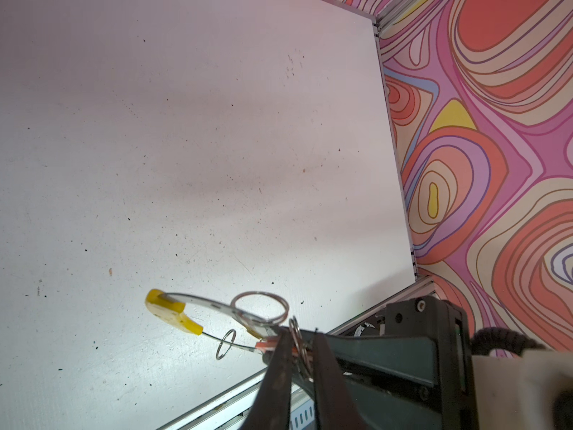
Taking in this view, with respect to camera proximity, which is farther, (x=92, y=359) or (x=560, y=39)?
(x=560, y=39)

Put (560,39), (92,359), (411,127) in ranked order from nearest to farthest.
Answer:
(92,359) < (560,39) < (411,127)

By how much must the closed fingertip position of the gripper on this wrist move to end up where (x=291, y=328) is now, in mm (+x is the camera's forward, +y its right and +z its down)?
(18, -3, 0)

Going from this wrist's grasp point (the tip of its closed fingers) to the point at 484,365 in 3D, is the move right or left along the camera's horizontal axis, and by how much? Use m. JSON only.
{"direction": "right", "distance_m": 0.093}

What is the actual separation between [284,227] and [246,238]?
7.9 centimetres

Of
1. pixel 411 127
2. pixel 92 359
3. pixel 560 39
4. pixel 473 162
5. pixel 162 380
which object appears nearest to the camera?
pixel 92 359

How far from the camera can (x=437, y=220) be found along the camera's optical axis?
0.655 metres

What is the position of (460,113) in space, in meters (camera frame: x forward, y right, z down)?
(0.564, 0.433, -0.236)

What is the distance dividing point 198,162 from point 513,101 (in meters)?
0.647

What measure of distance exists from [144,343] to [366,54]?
0.769 metres

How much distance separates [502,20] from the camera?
0.474 metres

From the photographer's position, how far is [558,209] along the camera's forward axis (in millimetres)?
440

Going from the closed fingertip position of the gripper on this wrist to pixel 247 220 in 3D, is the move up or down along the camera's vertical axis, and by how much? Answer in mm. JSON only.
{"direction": "up", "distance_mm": 40}

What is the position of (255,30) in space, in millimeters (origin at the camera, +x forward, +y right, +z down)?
(481, -60, -344)

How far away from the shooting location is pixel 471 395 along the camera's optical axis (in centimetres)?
11.3

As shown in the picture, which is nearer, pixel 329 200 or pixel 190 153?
pixel 190 153

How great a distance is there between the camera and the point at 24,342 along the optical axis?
30.2 cm

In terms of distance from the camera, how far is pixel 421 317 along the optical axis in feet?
0.436

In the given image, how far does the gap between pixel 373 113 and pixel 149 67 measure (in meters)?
0.514

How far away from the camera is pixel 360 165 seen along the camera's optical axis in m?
0.591

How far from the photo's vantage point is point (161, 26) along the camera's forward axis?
0.399 m

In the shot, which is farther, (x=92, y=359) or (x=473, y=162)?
(x=473, y=162)

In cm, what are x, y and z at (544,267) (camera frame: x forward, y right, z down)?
(47.0, 54.2, 10.3)

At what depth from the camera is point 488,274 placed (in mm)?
562

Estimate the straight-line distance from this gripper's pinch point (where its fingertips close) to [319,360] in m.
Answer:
0.020

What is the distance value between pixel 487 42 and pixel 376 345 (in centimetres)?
69.7

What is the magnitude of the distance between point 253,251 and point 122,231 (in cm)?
19.6
